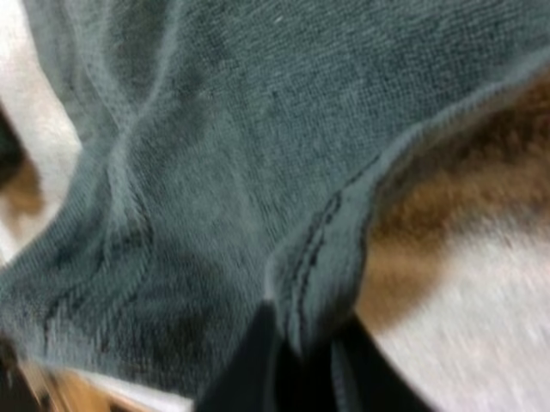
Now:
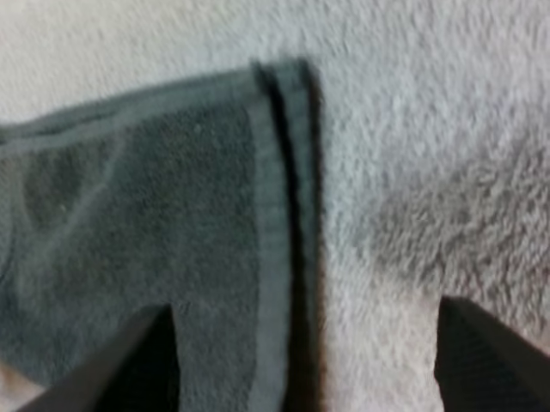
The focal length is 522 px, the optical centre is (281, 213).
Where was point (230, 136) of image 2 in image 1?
out of view
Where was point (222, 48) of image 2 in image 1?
out of view
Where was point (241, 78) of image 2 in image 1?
out of view
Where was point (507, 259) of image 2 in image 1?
out of view
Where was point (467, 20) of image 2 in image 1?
out of view
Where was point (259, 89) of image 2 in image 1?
out of view
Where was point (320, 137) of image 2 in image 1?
out of view
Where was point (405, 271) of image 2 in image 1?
out of view
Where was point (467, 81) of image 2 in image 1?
out of view
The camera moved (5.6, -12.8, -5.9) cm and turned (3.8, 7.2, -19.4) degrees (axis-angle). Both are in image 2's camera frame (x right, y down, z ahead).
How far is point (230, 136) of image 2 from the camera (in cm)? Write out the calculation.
Same point in image 1: out of view, so can't triangulate
Depth by eye ≈ 19.7 cm
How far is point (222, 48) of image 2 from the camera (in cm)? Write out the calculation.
Same point in image 1: out of view, so can't triangulate
Depth by eye ≈ 19.8 cm
